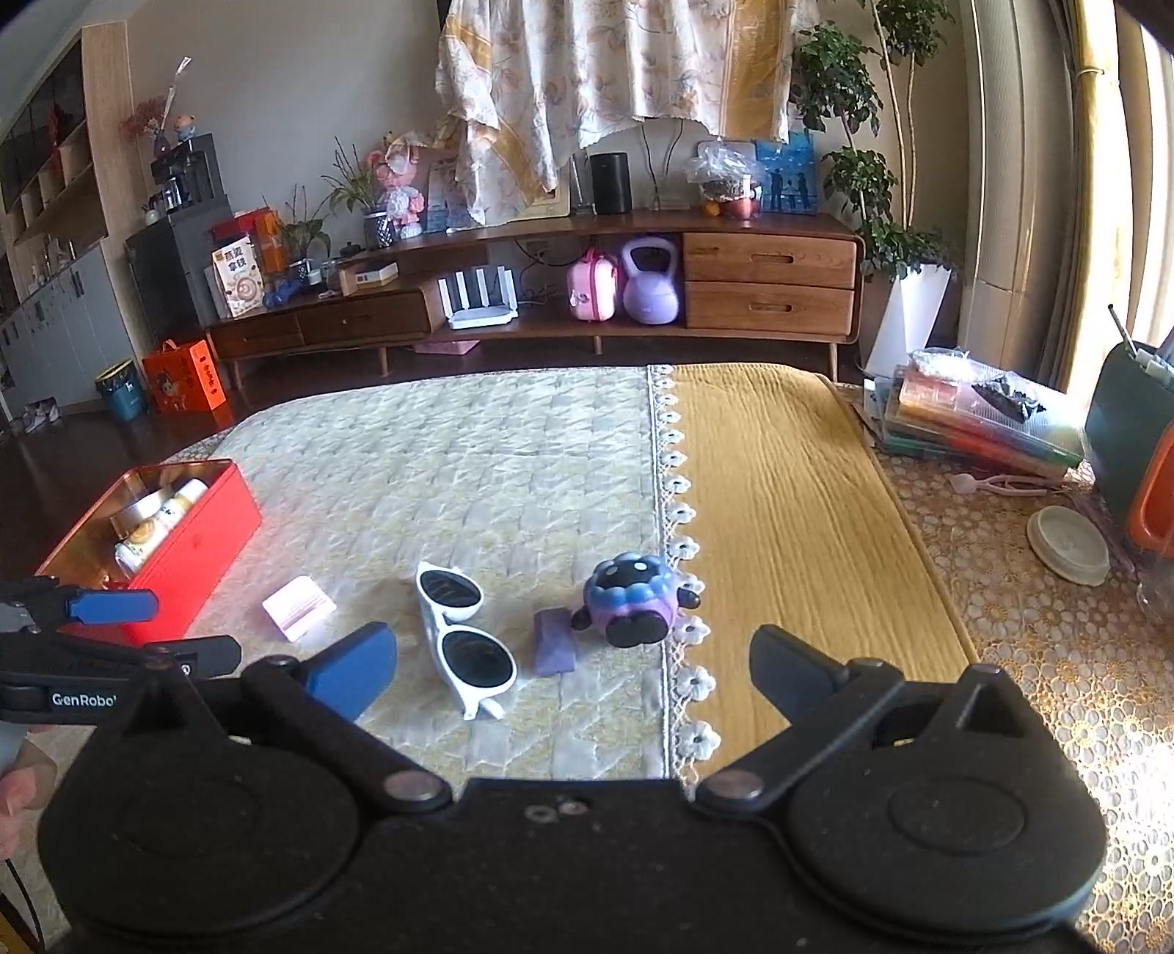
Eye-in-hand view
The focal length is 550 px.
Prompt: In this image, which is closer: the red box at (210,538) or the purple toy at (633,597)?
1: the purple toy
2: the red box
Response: 1

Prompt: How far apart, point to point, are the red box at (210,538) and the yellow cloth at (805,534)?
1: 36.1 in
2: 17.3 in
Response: 2

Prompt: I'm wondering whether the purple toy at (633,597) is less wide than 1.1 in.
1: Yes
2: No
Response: 2

